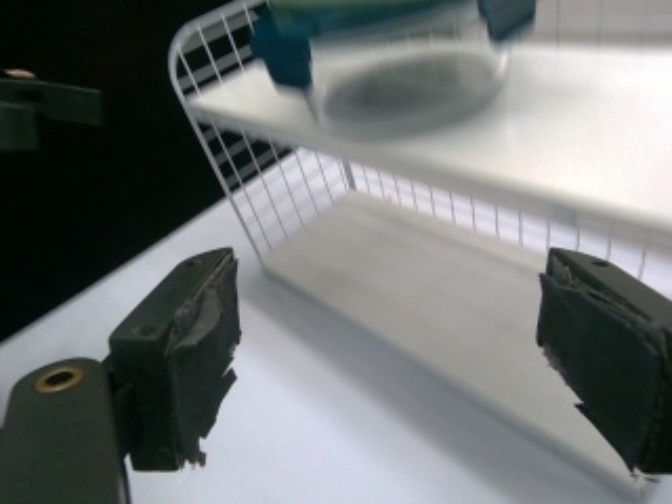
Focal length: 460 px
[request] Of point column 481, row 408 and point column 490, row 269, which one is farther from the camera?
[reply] point column 490, row 269
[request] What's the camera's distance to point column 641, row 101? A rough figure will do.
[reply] about 22 cm
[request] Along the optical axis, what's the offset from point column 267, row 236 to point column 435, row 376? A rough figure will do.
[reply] about -20 cm
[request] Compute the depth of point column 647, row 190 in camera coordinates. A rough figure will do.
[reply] about 17 cm
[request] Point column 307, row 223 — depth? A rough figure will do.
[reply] about 54 cm
